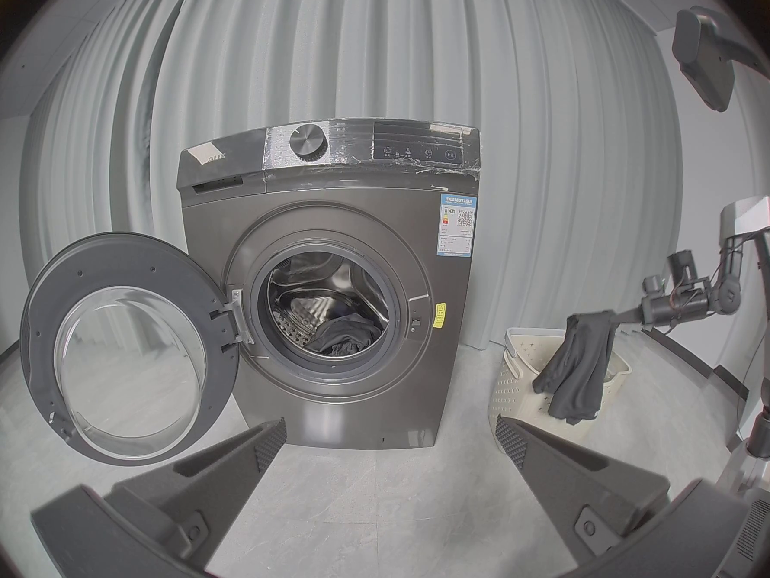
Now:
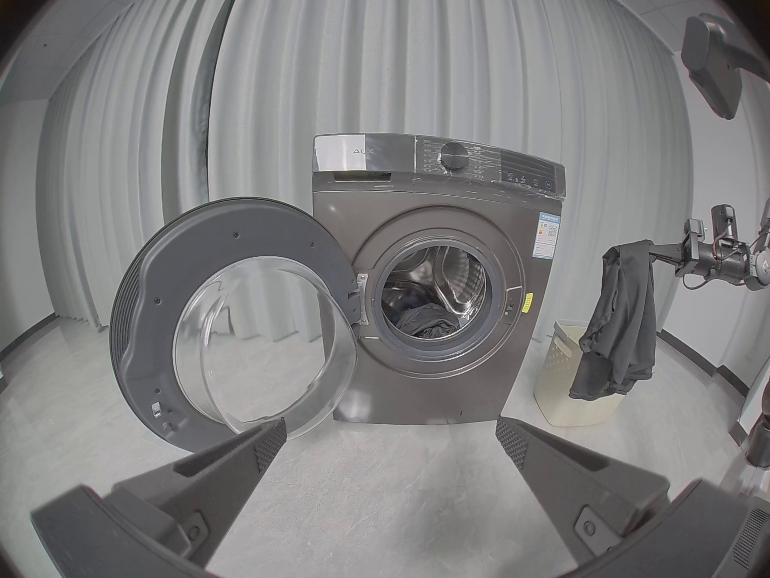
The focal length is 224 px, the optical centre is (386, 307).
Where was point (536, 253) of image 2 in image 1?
[442, 251]
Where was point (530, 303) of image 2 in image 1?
[444, 315]
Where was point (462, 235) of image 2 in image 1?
[336, 236]
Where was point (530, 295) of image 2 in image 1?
[441, 306]
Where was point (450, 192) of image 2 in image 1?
[309, 186]
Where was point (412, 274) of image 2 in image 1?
[333, 280]
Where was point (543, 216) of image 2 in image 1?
[447, 199]
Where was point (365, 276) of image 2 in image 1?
[239, 291]
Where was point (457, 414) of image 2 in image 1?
[380, 440]
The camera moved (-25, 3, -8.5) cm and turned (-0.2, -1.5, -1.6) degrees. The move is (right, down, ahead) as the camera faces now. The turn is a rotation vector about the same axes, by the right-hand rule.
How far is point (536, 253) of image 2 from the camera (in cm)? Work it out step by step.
Same point in image 1: (442, 251)
Lens distortion: too large to triangulate
Estimated depth ~ 47.9 cm
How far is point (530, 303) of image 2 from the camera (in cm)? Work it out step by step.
Same point in image 1: (444, 315)
Lens distortion: too large to triangulate
Estimated depth ~ 53.3 cm
